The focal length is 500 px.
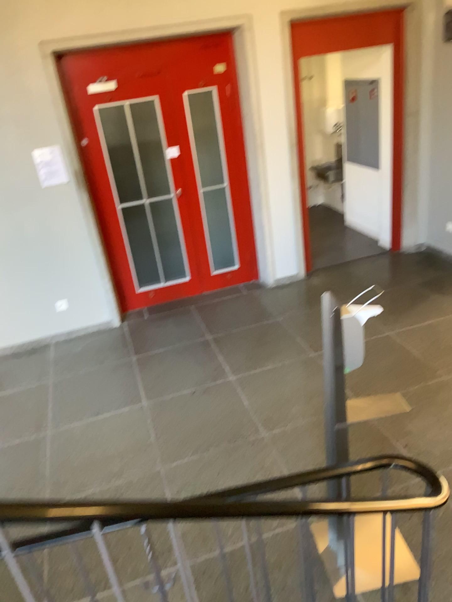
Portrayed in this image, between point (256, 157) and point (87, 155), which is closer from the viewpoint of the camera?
point (87, 155)

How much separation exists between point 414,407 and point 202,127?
3033 mm

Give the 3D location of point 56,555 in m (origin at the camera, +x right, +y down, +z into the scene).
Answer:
(-0.83, 1.29, 2.48)

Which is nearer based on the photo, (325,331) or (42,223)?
(325,331)

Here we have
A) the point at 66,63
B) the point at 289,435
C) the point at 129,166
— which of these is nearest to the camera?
the point at 289,435

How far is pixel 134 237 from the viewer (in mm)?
4852

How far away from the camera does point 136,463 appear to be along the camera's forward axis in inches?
122

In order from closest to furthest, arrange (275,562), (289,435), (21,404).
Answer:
(275,562)
(289,435)
(21,404)

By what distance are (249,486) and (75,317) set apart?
12.6 feet

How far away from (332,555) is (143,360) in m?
2.33

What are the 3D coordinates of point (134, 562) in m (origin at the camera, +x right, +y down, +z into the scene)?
(-0.44, 1.30, 2.43)

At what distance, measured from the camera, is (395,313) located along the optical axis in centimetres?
435

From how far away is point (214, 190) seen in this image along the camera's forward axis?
4.90 meters

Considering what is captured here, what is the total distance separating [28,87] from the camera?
12.8 feet

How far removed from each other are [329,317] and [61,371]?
2.95 metres

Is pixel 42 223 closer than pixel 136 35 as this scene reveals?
No

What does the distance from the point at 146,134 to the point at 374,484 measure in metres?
3.38

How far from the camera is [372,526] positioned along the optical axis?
2.27 m

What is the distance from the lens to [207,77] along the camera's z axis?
446cm

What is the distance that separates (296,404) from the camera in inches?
134

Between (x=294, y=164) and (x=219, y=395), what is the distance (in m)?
2.40

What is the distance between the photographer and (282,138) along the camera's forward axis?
4.63m

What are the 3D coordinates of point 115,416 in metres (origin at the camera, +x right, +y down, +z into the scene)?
(-0.77, 0.86, 3.54)
